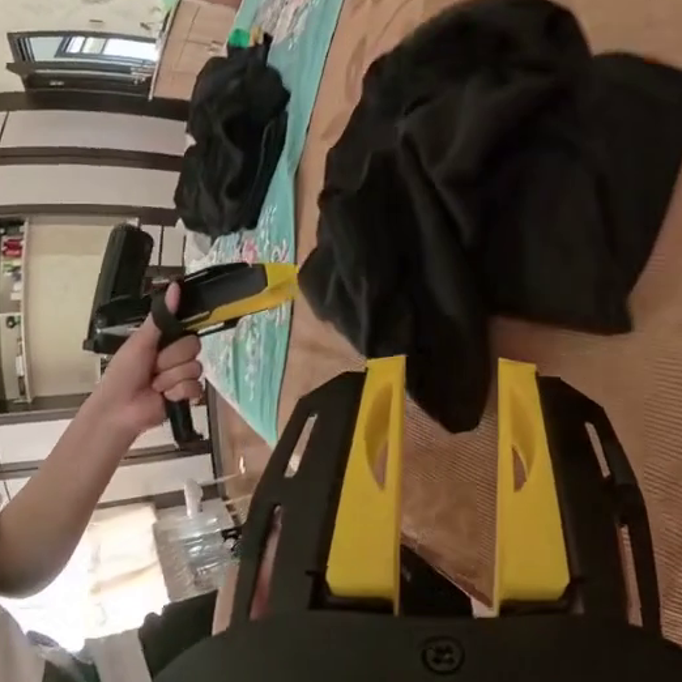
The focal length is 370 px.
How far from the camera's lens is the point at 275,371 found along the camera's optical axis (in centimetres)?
50.8

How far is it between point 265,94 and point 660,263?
66.6 cm

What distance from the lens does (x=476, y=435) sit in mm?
217

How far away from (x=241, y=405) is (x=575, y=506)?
66.9 cm

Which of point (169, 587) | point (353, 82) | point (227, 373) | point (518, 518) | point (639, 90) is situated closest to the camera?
point (518, 518)

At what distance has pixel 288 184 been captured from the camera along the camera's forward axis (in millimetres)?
511

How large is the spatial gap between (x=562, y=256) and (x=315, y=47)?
0.56 m

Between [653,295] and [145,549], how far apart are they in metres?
3.30

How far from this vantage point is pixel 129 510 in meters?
2.98

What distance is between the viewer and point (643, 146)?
0.398ft

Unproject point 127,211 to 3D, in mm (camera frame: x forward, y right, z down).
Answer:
(2831, -1845, -1080)

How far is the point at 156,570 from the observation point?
7.244ft

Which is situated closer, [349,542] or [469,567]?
[349,542]

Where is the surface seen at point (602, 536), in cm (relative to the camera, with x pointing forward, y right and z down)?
(5.2, 4.9, 3.8)

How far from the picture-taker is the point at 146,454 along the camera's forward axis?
3217mm

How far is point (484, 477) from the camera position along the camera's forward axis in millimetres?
206

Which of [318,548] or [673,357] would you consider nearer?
[318,548]

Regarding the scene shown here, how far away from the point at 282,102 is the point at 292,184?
200 millimetres

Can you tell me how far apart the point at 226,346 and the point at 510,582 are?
0.77 metres

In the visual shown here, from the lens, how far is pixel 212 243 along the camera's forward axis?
892 mm

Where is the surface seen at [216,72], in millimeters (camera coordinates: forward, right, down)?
(797, -356, -670)

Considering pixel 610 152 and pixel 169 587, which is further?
pixel 169 587

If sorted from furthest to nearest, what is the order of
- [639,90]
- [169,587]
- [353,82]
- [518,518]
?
[169,587] > [353,82] > [639,90] > [518,518]
